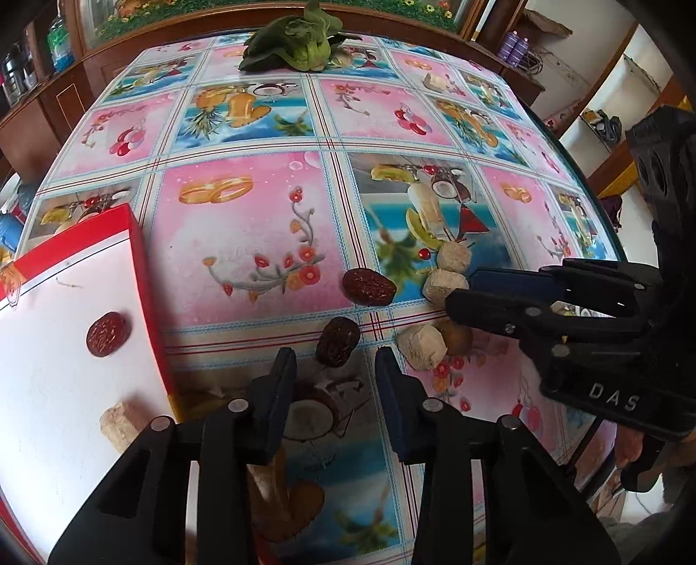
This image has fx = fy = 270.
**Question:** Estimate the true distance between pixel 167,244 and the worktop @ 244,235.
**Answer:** 2.0 inches

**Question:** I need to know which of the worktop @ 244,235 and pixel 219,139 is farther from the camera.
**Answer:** pixel 219,139

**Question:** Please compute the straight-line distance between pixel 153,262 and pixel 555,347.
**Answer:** 8.1 inches

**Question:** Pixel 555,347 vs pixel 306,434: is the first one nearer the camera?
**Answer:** yes

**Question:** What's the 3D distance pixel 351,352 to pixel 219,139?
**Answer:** 7.6 inches

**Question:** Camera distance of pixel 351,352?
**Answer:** 5.1 inches

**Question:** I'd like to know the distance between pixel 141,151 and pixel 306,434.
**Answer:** 10.0 inches

